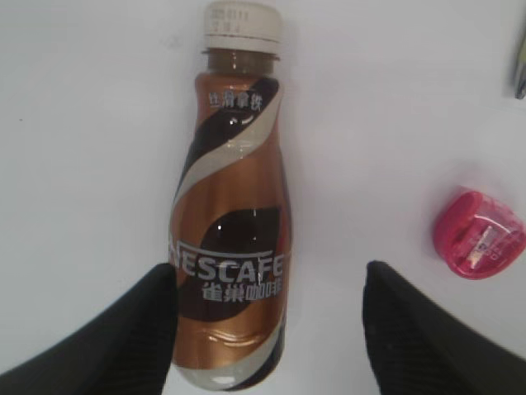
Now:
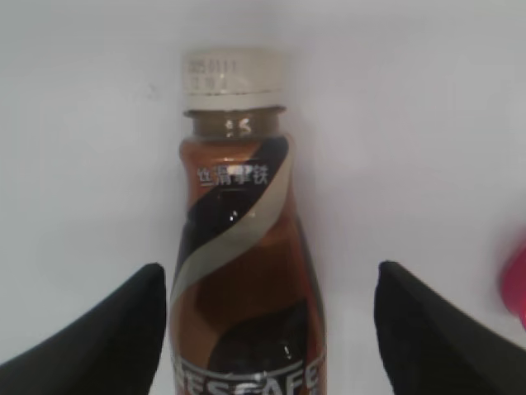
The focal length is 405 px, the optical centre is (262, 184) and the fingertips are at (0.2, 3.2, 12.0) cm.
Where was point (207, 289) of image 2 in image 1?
[205, 187]
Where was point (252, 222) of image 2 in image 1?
[246, 139]
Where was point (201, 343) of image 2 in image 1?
[197, 228]
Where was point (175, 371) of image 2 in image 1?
[172, 256]
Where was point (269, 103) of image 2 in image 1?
[269, 50]
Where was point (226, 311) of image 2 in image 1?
[219, 204]
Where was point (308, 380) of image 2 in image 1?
[275, 269]
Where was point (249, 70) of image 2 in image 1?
[257, 21]
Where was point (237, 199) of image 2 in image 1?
[236, 119]
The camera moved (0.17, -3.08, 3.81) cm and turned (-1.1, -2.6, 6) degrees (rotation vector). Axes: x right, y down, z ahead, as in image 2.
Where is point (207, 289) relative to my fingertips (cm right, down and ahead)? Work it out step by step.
Same point in image 1: (205, 187)
Lens distortion: small
With the camera's turn undone = (205, 187) rotated by (1.1, 2.6, -6) degrees = (224, 184)
Disparity in y = 184 - 289 = -105 px
Pixels from centre = 184 - 184 = 0 px
Depth = (focal length * move down - pixels from centre * move ahead) / disparity = (405 * (-3.08) - 0 * 3.81) / (-105) = (-1247.4 - 0) / (-105) = -1247.4 / (-105) = 11.9 cm
Right of the camera = (x - centre x) * depth / focal length = (207 - 262) * 11.9 / 405 = -1.6 cm
Down from the camera = (y - centre y) * depth / focal length = (289 - 184) * 11.9 / 405 = 3.1 cm
Offset = (right, down, depth) - fingertips = (-1.6, 3.1, 11.9) - (0.2, 3.2, 12.0) = (-1.8, -0.1, -0.1) cm
Would the fingertips close on that exact spot? yes
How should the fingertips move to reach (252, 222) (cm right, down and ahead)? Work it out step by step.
Same point in image 1: (246, 139)
Lens distortion: small
With the camera's turn undone = (246, 139) rotated by (1.1, 2.6, -6) degrees = (259, 132)
Disparity in y = 132 - 222 = -90 px
Pixels from centre = 132 - 184 = -52 px
Depth = (focal length * move down - pixels from centre * move ahead) / disparity = (405 * (-3.08) - (-52) * 3.81) / (-90) = (-1247.4 - (-198.12)) / (-90) = -1049.28 / (-90) = 11.7 cm
Right of the camera = (x - centre x) * depth / focal length = (252 - 262) * 11.7 / 405 = -0.3 cm
Down from the camera = (y - centre y) * depth / focal length = (222 - 184) * 11.7 / 405 = 1.1 cm
Offset = (right, down, depth) - fingertips = (-0.3, 1.1, 11.7) - (0.2, 3.2, 12.0) = (-0.5, -2.1, -0.3) cm
Would the fingertips close on that exact spot? no
